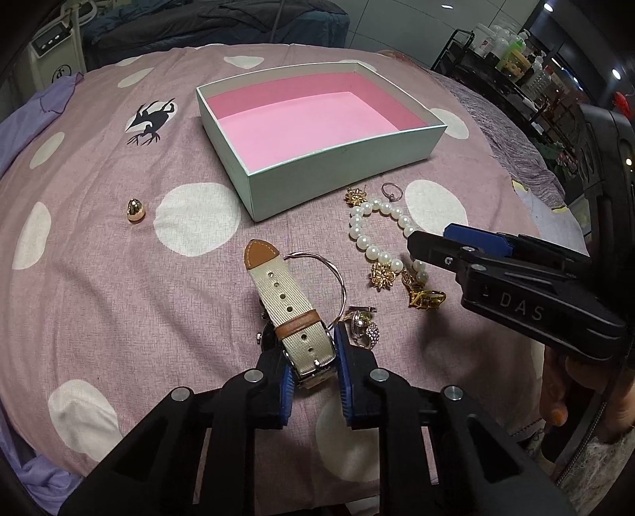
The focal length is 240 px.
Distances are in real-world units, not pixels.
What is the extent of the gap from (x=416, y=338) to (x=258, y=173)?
142mm

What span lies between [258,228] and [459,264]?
12.9cm

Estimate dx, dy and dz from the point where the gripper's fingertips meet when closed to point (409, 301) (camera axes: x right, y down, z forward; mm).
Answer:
(63, -11, 27)

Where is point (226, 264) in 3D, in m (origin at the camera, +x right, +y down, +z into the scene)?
(-0.058, -0.002, 0.148)

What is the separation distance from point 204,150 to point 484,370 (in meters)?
0.298

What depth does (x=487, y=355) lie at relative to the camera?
145 millimetres

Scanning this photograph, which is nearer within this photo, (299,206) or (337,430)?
(337,430)

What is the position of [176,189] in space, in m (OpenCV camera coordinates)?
(-0.112, -0.062, 0.163)

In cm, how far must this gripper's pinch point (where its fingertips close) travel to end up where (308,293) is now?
2.8

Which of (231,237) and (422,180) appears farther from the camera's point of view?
(422,180)

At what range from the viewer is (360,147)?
0.506 feet

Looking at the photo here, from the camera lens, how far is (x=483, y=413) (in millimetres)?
52

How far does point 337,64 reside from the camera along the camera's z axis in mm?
214

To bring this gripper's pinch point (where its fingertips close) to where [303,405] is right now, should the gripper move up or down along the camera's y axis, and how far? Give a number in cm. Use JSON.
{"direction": "down", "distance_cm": 4.3}

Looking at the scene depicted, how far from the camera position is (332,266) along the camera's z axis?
0.524 ft

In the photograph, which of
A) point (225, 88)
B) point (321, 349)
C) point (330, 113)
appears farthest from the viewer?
point (330, 113)

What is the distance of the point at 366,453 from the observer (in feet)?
0.371

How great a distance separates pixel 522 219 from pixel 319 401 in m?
0.298

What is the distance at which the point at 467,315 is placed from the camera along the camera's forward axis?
0.159m

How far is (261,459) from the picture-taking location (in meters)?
0.105

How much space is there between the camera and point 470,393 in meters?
0.134

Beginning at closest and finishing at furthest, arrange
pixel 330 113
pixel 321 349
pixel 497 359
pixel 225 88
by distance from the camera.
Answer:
1. pixel 321 349
2. pixel 497 359
3. pixel 225 88
4. pixel 330 113

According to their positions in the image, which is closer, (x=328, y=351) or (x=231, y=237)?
(x=328, y=351)

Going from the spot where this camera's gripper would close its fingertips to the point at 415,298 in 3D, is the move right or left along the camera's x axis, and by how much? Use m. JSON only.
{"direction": "right", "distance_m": 0.066}

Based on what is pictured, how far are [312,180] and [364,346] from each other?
114mm

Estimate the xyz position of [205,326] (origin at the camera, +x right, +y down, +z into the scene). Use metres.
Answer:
(-0.065, 0.035, 0.128)

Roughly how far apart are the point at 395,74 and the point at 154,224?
0.446 m
